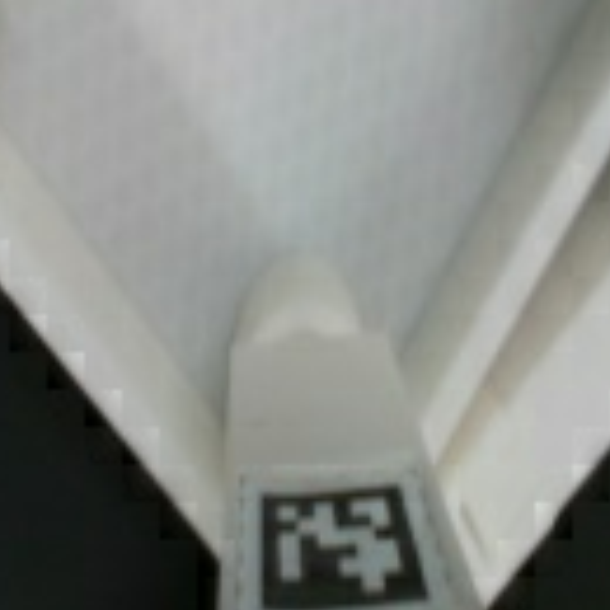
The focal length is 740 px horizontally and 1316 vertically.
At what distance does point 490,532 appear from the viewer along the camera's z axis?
16.8cm

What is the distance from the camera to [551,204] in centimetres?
15.7

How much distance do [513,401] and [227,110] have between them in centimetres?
7.6

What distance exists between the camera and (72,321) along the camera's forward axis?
0.154 m

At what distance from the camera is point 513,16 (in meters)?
0.176

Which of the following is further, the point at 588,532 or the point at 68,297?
the point at 588,532

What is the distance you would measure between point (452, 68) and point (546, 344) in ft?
0.141

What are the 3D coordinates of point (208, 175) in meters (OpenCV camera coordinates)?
(-0.023, -0.017, 0.177)

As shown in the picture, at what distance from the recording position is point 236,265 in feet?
0.593

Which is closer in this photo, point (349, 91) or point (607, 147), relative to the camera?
point (607, 147)

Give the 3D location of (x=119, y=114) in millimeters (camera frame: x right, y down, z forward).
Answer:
(-43, -25, 173)

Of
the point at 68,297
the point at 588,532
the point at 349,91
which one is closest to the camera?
the point at 68,297

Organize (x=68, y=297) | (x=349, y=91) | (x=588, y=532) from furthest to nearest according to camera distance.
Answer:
(x=588, y=532), (x=349, y=91), (x=68, y=297)

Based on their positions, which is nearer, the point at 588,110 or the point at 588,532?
the point at 588,110

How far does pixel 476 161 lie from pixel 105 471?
0.337 ft

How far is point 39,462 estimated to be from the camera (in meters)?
0.188

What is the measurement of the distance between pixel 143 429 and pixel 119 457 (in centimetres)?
3.5

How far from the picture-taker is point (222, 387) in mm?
185

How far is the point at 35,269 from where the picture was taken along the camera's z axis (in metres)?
0.152

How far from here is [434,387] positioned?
16.5 centimetres

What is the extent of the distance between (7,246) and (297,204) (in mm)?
65

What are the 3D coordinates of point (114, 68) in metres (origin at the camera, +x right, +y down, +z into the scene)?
(-0.043, -0.030, 0.172)
